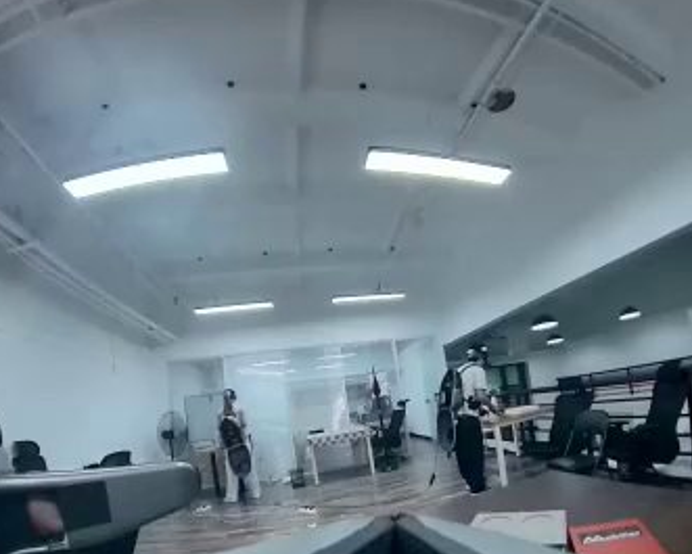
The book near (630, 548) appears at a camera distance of 0.3 meters.
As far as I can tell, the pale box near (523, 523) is 0.5 meters from the camera.
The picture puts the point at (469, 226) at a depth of 4.7 meters.
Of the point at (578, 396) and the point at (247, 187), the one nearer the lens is the point at (578, 396).
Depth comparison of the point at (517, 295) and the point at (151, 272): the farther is the point at (151, 272).
